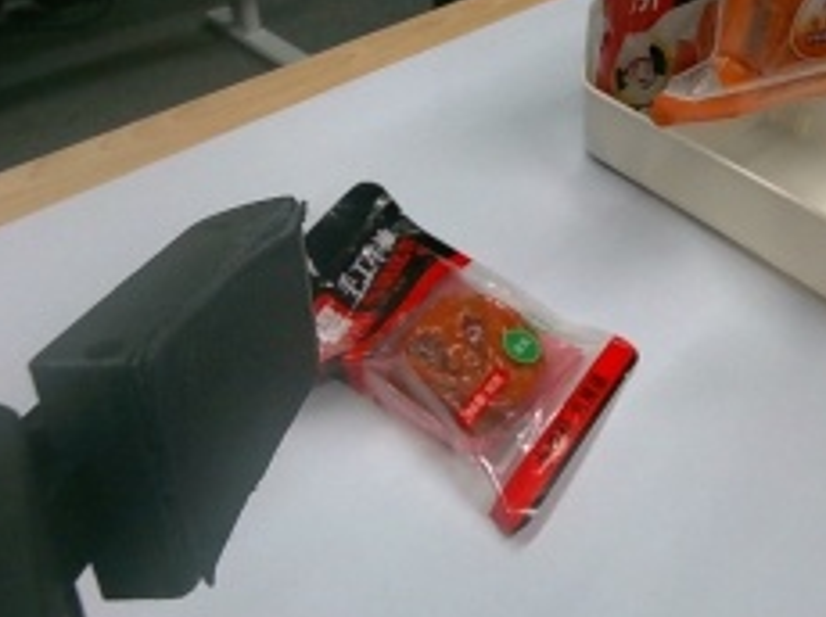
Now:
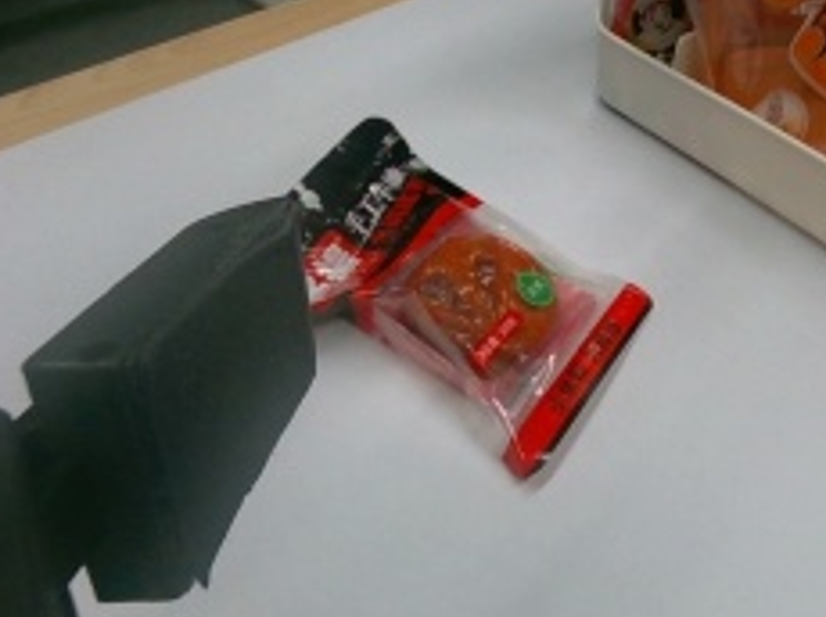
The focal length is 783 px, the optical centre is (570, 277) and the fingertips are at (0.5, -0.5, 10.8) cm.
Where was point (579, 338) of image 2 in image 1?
[566, 393]
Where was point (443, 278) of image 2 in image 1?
[432, 337]
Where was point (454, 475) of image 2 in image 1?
[443, 533]
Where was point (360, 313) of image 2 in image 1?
[353, 374]
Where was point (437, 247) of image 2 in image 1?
[428, 306]
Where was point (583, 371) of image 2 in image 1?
[569, 425]
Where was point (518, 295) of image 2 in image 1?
[505, 353]
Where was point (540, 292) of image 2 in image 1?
[526, 349]
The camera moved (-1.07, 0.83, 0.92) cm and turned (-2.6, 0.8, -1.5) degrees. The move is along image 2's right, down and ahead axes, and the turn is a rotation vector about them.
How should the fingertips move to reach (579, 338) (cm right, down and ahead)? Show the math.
In image 1: (566, 393)
Lens distortion: small
With the camera's turn undone = (566, 393) rotated by (2.6, -0.8, 1.5) degrees = (553, 357)
Parallax in x = 553 - 579 = -26 px
Pixels from centre = 553 - 570 = -17 px
Depth = (focal length × move right - pixels from centre × move ahead) / parallax = (783 × (-1.07) - (-17) × 0.92) / (-26) = (-837.81 - (-15.64)) / (-26) = -822.17 / (-26) = 31.6 cm
Right of the camera = (x - centre x) × depth / focal length = (579 - 570) × 31.6 / 783 = 0.4 cm
Down from the camera = (y - centre y) × depth / focal length = (338 - 277) × 31.6 / 783 = 2.5 cm
Offset = (right, down, depth) - fingertips = (0.4, 2.5, 31.6) - (0.5, -0.5, 10.8) = (-0.1, 3.0, 20.8) cm
If I closed now, would that point be between the fingertips? no
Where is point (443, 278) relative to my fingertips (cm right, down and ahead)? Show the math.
In image 1: (432, 337)
Lens distortion: small
With the camera's turn undone = (432, 337) rotated by (2.6, -0.8, 1.5) degrees = (420, 298)
Parallax in x = 420 - 443 = -23 px
Pixels from centre = 420 - 570 = -150 px
Depth = (focal length × move right - pixels from centre × move ahead) / parallax = (783 × (-1.07) - (-150) × 0.92) / (-23) = (-837.81 - (-138)) / (-23) = -699.81 / (-23) = 30.4 cm
Right of the camera = (x - centre x) × depth / focal length = (443 - 570) × 30.4 / 783 = -4.9 cm
Down from the camera = (y - centre y) × depth / focal length = (278 - 277) × 30.4 / 783 = 0.0 cm
Offset = (right, down, depth) - fingertips = (-4.9, 0.0, 30.4) - (0.5, -0.5, 10.8) = (-5.4, 0.5, 19.6) cm
If I closed now, would that point be between the fingertips? no
